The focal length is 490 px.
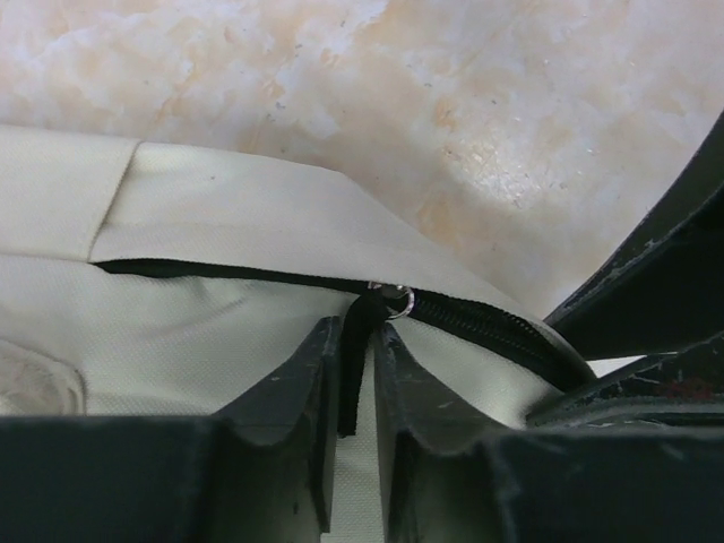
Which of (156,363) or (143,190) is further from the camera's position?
(143,190)

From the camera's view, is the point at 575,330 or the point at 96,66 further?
the point at 96,66

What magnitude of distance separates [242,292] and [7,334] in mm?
68

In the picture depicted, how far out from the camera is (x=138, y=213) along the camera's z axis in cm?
15.4

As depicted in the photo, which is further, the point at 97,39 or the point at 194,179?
the point at 97,39

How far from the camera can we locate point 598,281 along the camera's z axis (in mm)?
130

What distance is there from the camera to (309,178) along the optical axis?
0.530 feet

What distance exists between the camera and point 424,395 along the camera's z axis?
88 millimetres

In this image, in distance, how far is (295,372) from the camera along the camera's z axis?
3.92 inches

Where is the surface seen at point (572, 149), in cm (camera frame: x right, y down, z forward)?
(9.5, -5.5, 22.0)

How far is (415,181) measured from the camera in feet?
0.719

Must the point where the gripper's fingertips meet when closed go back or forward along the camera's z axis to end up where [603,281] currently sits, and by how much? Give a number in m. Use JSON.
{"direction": "back", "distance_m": 0.021}

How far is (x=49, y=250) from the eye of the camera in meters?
0.146

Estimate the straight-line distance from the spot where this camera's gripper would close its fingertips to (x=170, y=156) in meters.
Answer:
0.087

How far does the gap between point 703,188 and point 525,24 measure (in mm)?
149

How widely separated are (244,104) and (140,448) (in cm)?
20.9

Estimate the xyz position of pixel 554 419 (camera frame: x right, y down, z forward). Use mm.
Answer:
(51, 39, 128)

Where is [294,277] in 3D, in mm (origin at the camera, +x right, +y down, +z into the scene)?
(-19, 2, 136)

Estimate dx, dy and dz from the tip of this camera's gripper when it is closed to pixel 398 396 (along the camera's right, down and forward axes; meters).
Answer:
(0.009, 0.003, -0.061)

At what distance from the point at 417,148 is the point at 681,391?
0.151 metres

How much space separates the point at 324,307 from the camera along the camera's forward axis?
0.464 feet

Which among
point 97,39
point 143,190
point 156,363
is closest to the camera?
point 156,363

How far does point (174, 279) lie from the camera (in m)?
0.142

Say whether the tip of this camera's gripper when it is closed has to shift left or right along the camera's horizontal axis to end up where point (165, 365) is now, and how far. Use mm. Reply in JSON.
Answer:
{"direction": "left", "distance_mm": 53}

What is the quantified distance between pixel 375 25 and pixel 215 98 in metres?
0.079

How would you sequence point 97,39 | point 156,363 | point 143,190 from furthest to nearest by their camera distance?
point 97,39, point 143,190, point 156,363

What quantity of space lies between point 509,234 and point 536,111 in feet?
0.186
